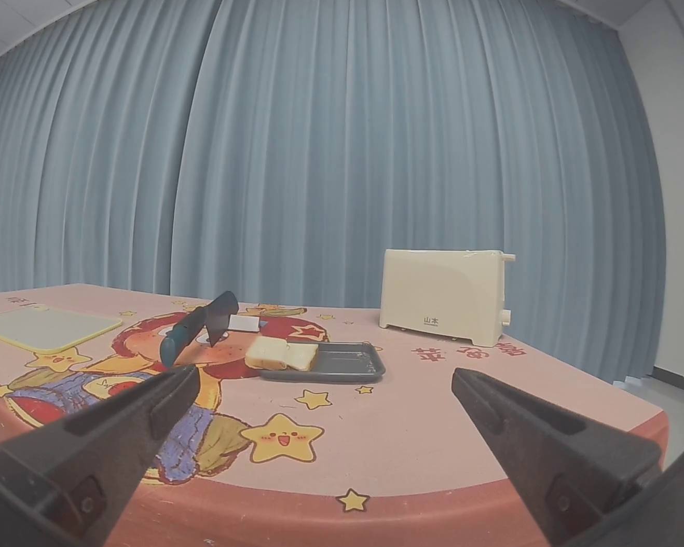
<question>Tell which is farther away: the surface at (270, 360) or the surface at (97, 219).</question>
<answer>the surface at (97, 219)</answer>
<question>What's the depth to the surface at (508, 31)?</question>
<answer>approximately 106.2 cm</answer>
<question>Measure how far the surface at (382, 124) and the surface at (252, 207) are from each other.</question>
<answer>approximately 72.2 cm</answer>
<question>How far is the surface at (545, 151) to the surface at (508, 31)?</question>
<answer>approximately 78.1 cm</answer>
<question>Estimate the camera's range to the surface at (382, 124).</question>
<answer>approximately 113.0 cm</answer>
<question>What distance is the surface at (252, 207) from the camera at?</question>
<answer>approximately 117.3 cm</answer>
